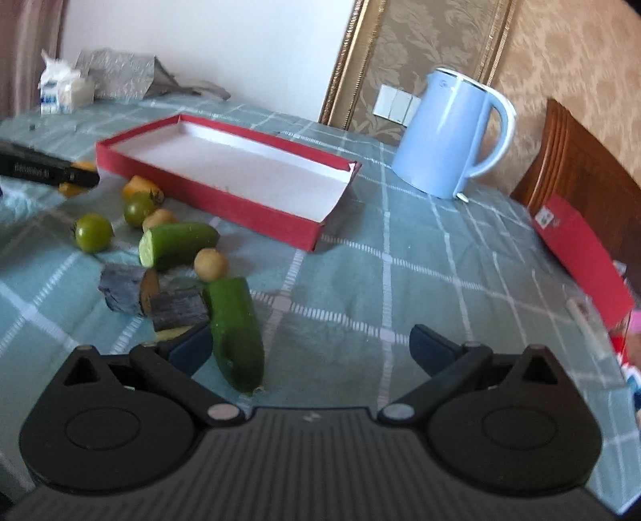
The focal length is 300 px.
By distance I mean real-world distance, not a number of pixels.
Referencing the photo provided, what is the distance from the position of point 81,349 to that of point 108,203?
0.847ft

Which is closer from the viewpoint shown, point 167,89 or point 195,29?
point 167,89

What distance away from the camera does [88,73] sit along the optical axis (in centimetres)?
50.0

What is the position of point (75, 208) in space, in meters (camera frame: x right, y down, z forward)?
(-0.252, -0.049, 0.243)

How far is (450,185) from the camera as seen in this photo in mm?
498

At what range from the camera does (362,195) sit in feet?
1.372

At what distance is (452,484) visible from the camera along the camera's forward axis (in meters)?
0.034

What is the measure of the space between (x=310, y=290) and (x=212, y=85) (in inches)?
27.05

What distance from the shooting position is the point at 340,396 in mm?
178

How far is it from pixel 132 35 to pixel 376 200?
1.073 m

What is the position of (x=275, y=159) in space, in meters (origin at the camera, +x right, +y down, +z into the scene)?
(-0.054, -0.141, 0.428)

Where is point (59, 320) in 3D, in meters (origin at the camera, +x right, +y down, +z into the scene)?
(-0.181, 0.047, 0.152)

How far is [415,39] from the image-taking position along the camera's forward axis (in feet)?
1.939

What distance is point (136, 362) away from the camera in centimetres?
7.3

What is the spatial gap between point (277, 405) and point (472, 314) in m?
0.221

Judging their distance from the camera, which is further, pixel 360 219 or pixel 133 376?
pixel 360 219

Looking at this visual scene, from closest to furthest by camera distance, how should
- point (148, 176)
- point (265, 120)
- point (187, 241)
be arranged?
point (187, 241), point (148, 176), point (265, 120)

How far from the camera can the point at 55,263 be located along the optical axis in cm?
18.5

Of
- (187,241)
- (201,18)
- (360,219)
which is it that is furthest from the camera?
(201,18)

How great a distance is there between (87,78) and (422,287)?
822 mm

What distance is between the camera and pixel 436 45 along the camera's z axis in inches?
23.14

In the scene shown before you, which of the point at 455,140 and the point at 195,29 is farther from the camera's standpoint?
the point at 195,29

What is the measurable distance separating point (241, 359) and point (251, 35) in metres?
0.921
